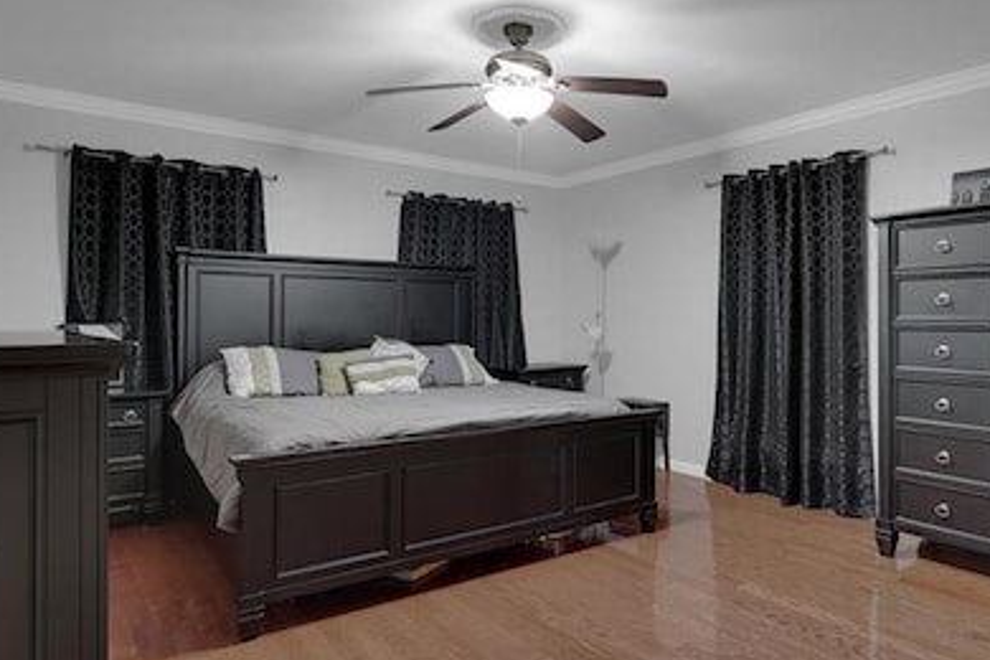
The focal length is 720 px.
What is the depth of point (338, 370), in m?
4.238
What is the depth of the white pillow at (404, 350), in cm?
458.2
